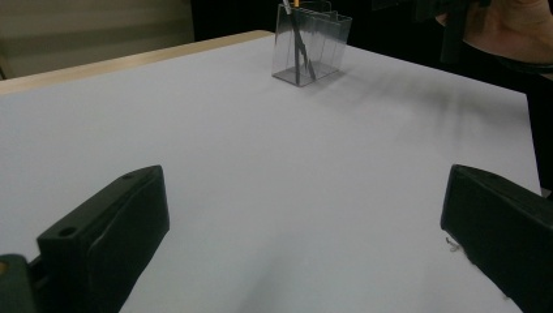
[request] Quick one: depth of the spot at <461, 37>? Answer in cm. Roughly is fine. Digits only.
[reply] 37
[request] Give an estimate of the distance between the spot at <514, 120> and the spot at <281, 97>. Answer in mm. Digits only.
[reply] 344
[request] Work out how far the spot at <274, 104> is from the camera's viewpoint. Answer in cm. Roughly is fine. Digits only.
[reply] 36
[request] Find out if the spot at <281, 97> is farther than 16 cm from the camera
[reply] yes
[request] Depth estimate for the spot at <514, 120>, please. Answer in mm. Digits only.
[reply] 411
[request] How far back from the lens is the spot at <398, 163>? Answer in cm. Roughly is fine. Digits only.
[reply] 29
